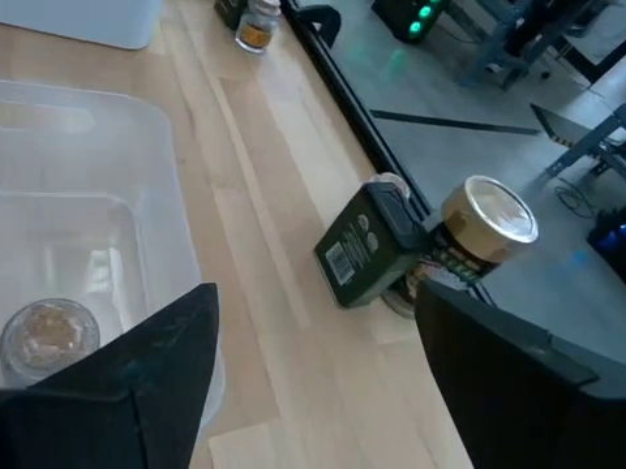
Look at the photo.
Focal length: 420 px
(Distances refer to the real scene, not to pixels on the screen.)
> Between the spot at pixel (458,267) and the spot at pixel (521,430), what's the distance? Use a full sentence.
Measured point to point, the spot at pixel (458,267) and the spot at pixel (521,430) are 23.6 centimeters apart.
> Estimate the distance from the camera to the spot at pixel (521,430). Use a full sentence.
The depth at the spot at pixel (521,430) is 7.2 centimeters.
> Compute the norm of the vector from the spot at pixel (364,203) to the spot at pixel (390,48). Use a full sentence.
distance from the spot at pixel (364,203) to the spot at pixel (390,48) is roughly 327.8 centimeters
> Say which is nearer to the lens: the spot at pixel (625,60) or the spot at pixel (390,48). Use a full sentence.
Between the spot at pixel (390,48) and the spot at pixel (625,60), the nearer to the camera turns out to be the spot at pixel (390,48).
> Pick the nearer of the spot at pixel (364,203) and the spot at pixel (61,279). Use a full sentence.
Comparing how far the spot at pixel (364,203) and the spot at pixel (61,279) are from the camera, the nearer is the spot at pixel (61,279).
